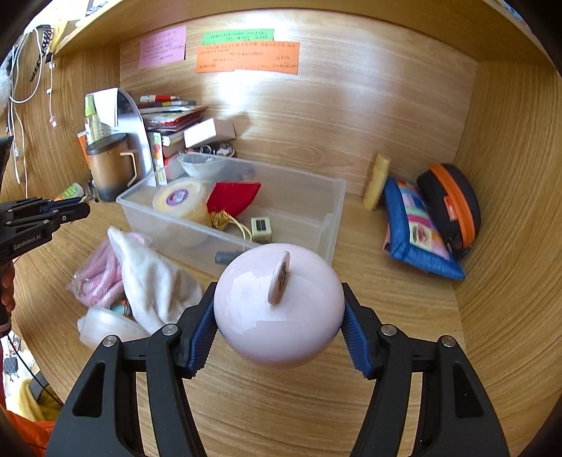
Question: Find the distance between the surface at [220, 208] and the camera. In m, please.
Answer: Its depth is about 0.292 m.

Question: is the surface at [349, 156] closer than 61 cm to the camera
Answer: yes

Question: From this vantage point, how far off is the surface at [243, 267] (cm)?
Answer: Estimated at 9.2 cm.

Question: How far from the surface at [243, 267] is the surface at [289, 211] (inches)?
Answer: Around 9.7 in.

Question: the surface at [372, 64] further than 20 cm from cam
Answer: yes

